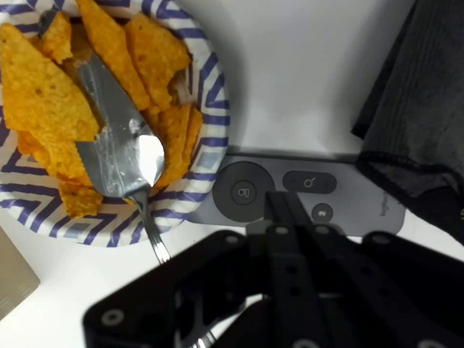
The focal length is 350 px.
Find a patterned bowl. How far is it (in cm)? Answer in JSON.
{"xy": [214, 121], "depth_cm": 18.5}
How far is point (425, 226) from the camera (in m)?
0.222
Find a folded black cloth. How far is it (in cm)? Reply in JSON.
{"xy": [449, 97], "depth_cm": 17.5}
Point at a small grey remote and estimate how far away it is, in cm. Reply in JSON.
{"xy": [357, 198], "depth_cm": 21.6}
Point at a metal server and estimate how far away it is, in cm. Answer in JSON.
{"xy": [120, 145], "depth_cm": 20.0}
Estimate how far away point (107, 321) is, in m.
0.085
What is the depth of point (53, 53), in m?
0.184
